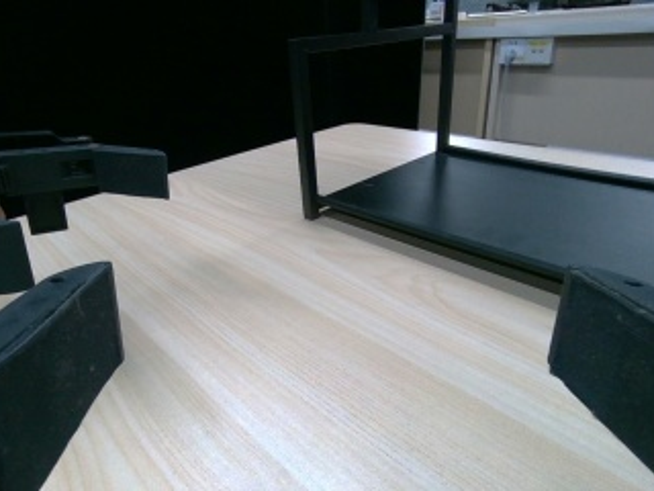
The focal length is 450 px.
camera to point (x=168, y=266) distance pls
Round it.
30 cm
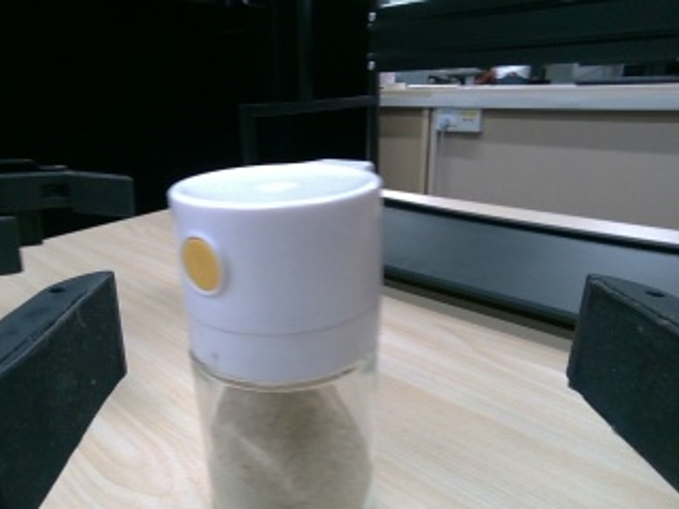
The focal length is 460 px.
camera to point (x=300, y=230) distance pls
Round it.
8 cm
